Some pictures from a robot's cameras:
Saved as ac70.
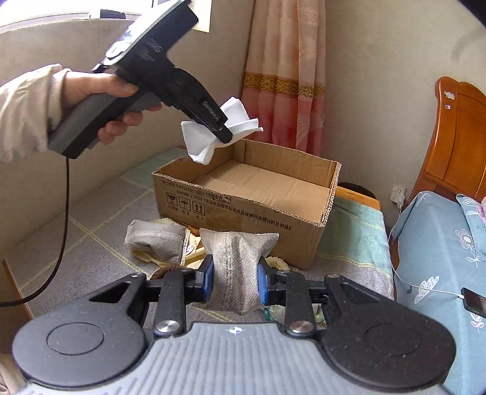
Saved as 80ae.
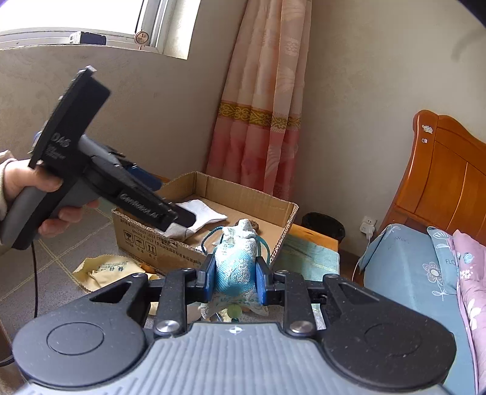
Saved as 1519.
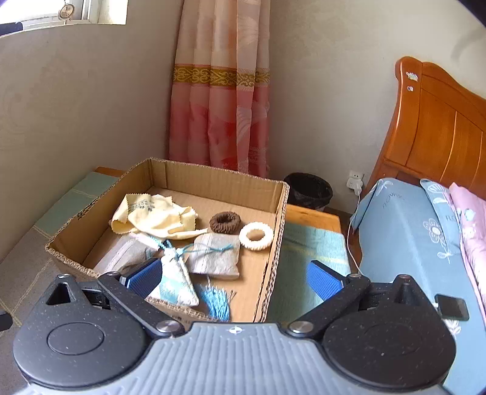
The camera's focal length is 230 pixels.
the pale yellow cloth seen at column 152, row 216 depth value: 33 centimetres
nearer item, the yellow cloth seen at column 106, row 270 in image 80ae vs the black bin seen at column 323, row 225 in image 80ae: The yellow cloth
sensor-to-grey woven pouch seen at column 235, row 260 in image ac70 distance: 14 centimetres
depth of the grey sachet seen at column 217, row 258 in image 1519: 27 centimetres
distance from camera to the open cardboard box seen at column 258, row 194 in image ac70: 42 centimetres
